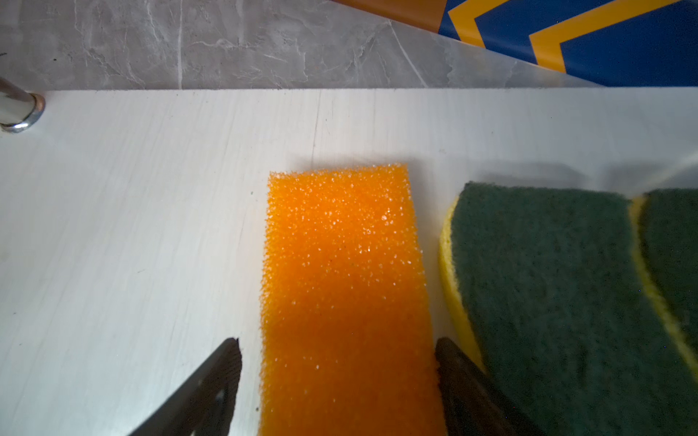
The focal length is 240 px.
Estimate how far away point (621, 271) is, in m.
0.091
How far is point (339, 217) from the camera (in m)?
0.113
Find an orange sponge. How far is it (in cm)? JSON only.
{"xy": [350, 377], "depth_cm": 9.3}
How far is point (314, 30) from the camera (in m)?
0.274
